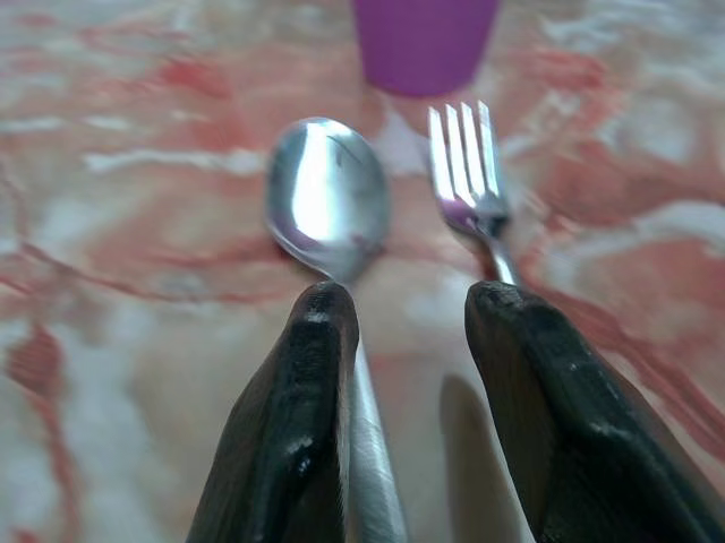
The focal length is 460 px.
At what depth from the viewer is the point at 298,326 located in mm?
73

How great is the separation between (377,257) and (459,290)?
2.7cm

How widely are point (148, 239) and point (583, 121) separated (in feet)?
0.561

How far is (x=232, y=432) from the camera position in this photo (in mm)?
62

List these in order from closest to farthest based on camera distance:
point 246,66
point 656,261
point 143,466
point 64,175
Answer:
point 143,466 < point 656,261 < point 64,175 < point 246,66

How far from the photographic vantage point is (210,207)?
16.1cm

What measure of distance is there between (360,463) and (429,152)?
0.379 ft

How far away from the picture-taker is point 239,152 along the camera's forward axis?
18.0 cm

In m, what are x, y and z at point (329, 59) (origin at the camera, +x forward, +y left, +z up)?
(0.223, 0.015, 0.103)

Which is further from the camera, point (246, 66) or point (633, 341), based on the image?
point (246, 66)

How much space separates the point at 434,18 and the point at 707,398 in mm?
146

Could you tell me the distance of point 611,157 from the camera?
0.547 ft

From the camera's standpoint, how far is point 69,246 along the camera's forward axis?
153 mm

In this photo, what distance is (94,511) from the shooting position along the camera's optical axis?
103 mm

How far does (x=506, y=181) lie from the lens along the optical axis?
6.35 inches

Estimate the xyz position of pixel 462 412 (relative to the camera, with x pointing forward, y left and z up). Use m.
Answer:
(0.111, -0.025, -0.035)

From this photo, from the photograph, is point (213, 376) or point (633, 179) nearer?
point (213, 376)

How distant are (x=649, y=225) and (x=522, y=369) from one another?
0.107 meters

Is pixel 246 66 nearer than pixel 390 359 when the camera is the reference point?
No

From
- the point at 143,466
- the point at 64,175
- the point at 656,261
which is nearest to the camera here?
the point at 143,466

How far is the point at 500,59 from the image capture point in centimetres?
21.4

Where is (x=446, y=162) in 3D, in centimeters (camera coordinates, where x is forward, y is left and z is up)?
(16.2, -3.1, 3.8)

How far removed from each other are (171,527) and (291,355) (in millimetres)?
64
